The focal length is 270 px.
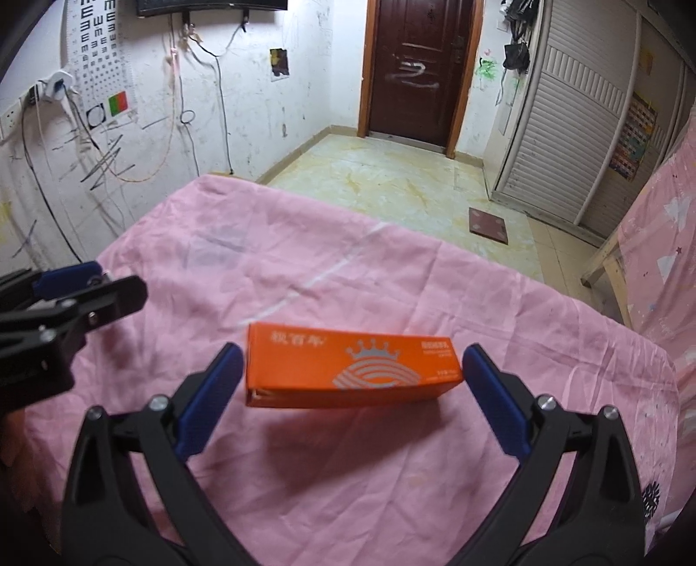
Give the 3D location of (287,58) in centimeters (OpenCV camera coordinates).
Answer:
(-41.9, -138.9, 126.5)

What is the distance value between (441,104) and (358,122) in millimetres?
772

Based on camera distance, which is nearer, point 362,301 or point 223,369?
point 223,369

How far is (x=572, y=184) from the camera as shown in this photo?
133.6cm

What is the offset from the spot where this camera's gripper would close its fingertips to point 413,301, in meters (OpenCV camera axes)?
(0.035, -0.021, 0.027)

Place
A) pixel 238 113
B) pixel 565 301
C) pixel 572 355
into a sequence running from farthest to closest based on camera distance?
pixel 238 113 → pixel 565 301 → pixel 572 355

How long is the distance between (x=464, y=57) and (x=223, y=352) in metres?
2.486

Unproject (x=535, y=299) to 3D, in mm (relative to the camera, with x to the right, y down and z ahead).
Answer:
(126, 17, 153)

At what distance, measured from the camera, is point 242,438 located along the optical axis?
9.9 cm

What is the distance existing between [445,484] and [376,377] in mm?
68

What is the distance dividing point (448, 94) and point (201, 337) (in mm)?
2474

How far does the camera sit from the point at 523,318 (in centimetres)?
14.6

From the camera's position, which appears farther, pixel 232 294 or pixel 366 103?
pixel 366 103

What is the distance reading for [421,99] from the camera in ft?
6.274

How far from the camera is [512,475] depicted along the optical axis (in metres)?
0.088

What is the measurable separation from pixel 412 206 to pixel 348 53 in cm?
152.4

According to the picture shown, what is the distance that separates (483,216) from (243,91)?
5.256 feet

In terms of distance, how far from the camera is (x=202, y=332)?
13.2 centimetres

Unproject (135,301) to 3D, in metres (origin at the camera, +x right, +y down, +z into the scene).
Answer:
(-0.108, 0.014, 0.101)

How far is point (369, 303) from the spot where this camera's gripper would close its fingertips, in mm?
33

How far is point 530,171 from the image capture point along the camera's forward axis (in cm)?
143.3

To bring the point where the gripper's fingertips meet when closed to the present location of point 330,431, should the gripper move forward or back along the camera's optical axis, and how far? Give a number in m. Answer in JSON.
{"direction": "back", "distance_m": 0.023}

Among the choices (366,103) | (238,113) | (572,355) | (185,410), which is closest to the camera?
(185,410)

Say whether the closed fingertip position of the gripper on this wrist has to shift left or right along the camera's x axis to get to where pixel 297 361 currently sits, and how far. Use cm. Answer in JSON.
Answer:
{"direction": "left", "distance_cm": 2.0}

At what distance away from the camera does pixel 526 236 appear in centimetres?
147.3

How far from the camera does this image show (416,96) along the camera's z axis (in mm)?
1910

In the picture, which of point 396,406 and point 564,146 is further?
point 564,146
